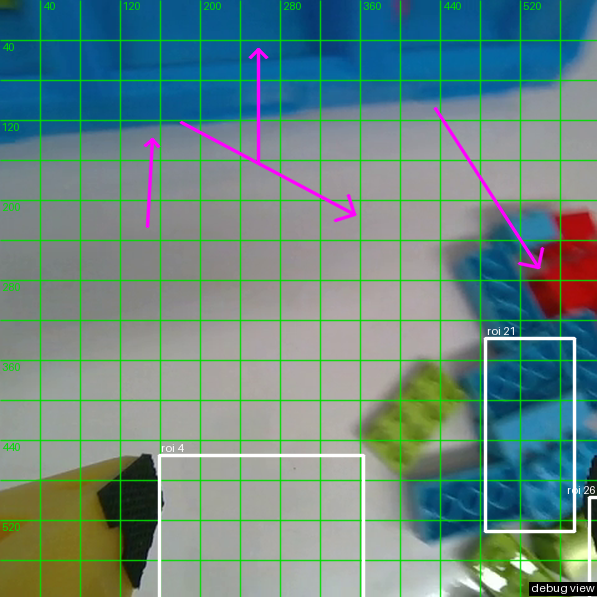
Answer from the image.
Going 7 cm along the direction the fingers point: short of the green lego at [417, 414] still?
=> yep
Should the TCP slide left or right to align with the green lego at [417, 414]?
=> right
